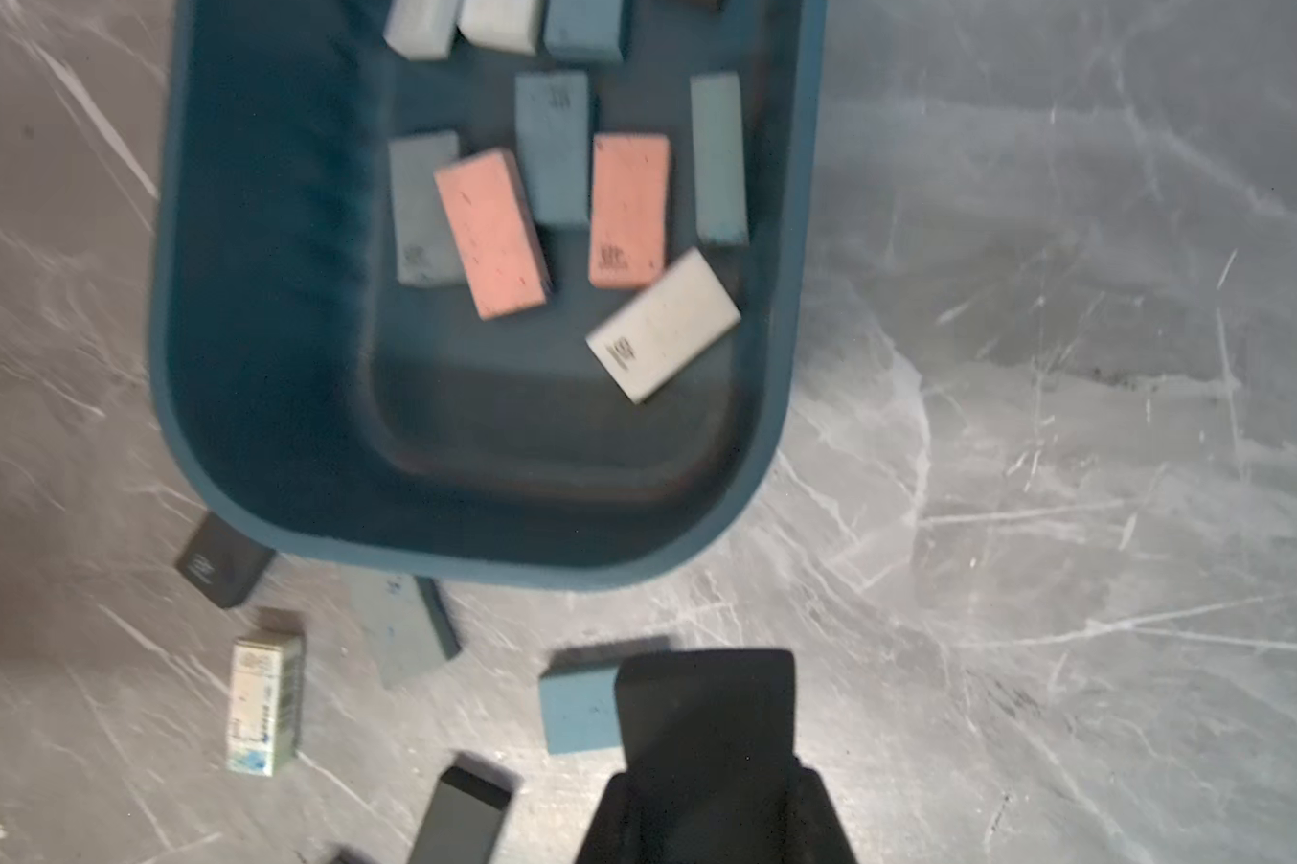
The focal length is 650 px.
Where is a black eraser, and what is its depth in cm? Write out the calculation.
Position in the image: (218, 562)
Edges: (189, 541), (255, 584)
Apparent span = sqrt((255 - 189)**2 + (584 - 541)**2) = 79 px
Real span ~ 2.7 cm
Depth = focal length * real span / apparent span = 650 * 2.7 / 79 = 22.2 cm
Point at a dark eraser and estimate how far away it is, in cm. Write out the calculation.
Position in the image: (467, 806)
Edges: (417, 837), (487, 863)
Apparent span = sqrt((487 - 417)**2 + (863 - 837)**2) = 75 px
Real span ~ 2.5 cm
Depth = focal length * real span / apparent span = 650 * 2.5 / 75 = 21.7 cm
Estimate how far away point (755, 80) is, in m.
0.213
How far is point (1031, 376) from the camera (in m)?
0.210
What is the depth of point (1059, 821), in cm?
20.9
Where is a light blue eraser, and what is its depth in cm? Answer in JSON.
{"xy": [582, 35], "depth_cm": 21.0}
